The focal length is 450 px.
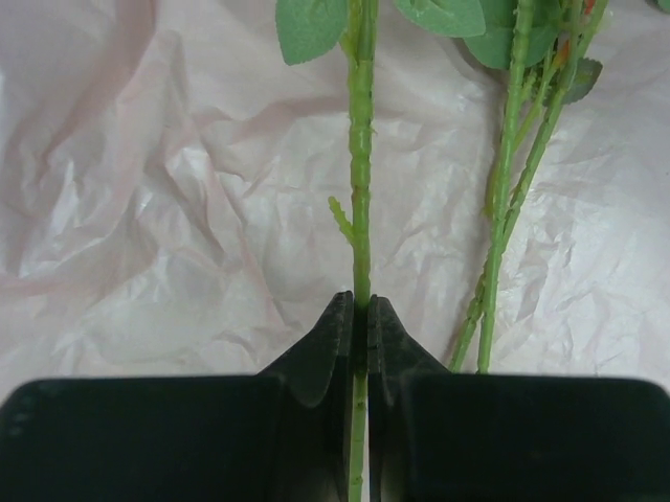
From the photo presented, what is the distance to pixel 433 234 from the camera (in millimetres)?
185

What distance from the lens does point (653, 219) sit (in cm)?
17.0

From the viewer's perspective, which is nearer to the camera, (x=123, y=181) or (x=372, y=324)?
(x=372, y=324)

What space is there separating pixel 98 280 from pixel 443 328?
0.137 metres

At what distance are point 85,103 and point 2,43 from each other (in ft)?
0.092

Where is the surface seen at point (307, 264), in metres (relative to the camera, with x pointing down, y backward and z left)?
(0.006, -0.194, 0.011)

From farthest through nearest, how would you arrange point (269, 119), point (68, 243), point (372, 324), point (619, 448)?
point (269, 119), point (68, 243), point (372, 324), point (619, 448)

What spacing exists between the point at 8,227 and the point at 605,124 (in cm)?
22.2

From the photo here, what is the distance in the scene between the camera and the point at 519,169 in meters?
0.171

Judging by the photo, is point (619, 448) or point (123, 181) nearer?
point (619, 448)

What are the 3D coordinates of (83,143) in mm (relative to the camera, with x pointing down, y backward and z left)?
(-39, -172, 92)

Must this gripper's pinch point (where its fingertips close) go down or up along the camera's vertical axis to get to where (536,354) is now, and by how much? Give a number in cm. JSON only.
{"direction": "down", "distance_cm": 2.4}

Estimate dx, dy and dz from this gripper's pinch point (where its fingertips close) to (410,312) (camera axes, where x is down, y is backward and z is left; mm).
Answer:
(7, -40, -25)

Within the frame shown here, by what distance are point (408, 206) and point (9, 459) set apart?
166mm

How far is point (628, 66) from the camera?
0.170m

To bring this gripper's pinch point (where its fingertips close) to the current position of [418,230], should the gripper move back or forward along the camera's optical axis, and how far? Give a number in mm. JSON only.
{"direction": "forward", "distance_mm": 37}

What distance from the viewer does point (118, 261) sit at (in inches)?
7.07

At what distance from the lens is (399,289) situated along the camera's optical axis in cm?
18.9

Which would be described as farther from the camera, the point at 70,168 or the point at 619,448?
the point at 70,168

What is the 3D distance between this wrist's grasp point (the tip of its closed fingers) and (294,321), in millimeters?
55

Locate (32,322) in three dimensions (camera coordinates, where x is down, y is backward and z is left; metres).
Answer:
(0.026, -0.172, 0.110)

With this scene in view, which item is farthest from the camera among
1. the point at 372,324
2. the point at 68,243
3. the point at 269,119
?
the point at 269,119

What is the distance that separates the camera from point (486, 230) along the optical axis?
18.1 centimetres

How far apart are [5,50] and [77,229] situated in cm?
6.0

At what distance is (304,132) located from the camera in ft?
0.626

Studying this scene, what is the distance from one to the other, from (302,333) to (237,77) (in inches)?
4.44

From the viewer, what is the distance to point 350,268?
192mm
